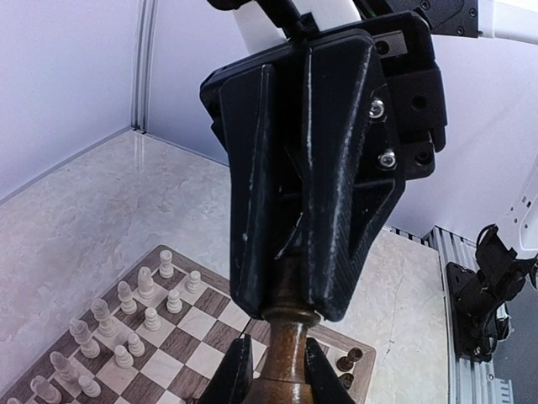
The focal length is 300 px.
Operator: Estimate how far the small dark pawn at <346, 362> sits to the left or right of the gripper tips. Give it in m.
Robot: right 0.076m
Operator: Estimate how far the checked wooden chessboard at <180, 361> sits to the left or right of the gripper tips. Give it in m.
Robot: left 0.084m
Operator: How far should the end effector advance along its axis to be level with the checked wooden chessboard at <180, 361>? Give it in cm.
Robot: about 8.9cm
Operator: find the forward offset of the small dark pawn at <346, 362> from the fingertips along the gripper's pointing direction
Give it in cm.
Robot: about 10.2cm
